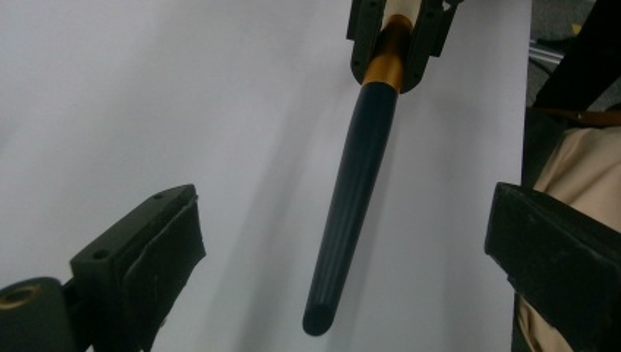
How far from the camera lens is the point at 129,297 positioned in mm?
61

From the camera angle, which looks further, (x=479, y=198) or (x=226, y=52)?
(x=226, y=52)

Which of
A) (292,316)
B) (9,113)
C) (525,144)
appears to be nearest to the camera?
(292,316)

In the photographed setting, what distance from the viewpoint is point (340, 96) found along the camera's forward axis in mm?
206

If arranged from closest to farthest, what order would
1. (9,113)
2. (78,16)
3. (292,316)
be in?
(292,316) < (9,113) < (78,16)

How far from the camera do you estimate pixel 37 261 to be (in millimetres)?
155

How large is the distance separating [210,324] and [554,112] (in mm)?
400

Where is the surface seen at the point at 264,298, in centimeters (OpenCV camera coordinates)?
(-2.3, 6.0, 15.7)

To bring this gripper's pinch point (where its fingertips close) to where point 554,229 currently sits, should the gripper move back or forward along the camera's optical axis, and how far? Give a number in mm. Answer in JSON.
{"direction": "back", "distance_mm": 43}

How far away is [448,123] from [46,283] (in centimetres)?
20.8

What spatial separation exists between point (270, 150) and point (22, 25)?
0.611ft

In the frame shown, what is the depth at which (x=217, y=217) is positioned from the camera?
0.558 ft

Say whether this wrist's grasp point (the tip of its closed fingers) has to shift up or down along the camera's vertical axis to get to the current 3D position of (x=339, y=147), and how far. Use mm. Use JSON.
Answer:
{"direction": "up", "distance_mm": 25}

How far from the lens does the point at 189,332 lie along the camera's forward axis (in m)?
0.148

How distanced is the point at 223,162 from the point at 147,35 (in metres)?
0.110

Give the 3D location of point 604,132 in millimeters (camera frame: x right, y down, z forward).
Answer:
(267, -39, 287)

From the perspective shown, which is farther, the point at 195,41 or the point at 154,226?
the point at 195,41

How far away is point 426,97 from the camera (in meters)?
0.211

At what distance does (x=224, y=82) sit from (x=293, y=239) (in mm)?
110

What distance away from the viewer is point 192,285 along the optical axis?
15.6 centimetres

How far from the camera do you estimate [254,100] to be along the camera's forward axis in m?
0.200

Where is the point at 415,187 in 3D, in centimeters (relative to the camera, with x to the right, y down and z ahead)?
(6.1, 0.6, 18.6)

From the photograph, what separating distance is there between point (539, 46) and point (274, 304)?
138.3cm

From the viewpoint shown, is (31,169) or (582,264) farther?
(31,169)

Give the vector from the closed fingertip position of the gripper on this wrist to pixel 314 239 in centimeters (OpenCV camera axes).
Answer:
(-0.8, 2.6, 5.6)

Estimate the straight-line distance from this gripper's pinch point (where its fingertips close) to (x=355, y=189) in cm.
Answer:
0.7

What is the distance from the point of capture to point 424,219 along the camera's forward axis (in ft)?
0.588
